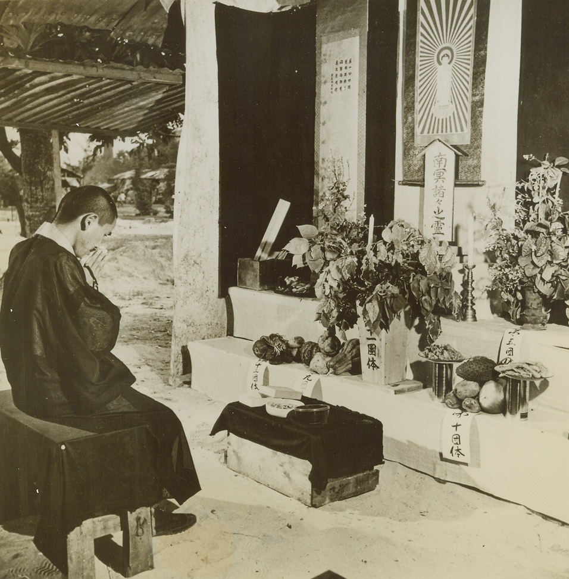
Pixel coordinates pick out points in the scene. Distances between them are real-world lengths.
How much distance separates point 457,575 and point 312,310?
2240 mm

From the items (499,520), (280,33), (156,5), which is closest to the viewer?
(499,520)

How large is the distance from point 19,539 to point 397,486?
6.12 feet

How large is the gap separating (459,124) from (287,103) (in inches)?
61.7

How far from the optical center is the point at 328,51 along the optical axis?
4.94 m

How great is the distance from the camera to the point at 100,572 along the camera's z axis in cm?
264

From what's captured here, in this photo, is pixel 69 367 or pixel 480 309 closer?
pixel 69 367

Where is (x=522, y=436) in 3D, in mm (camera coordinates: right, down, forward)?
(1153, 710, 3127)

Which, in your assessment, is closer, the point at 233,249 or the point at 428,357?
the point at 428,357

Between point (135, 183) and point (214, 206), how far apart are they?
1.33 metres

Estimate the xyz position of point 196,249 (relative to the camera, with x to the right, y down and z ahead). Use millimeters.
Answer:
(-667, -303, 4879)

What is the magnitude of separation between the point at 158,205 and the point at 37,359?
1.86 meters

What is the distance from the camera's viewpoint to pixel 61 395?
2.73m

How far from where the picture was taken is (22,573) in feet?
8.54

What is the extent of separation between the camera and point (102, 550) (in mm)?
2801

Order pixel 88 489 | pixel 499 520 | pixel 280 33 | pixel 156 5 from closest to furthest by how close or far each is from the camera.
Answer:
pixel 88 489 → pixel 499 520 → pixel 156 5 → pixel 280 33

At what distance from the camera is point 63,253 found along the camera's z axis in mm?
2719

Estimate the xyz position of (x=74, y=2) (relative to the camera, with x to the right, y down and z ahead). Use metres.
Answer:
(-1.09, -1.49, 3.37)

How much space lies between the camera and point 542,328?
12.2ft

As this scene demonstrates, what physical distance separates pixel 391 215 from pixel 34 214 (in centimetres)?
260

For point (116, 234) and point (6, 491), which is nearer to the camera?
point (6, 491)

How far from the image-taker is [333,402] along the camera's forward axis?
397cm

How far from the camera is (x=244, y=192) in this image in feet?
17.1
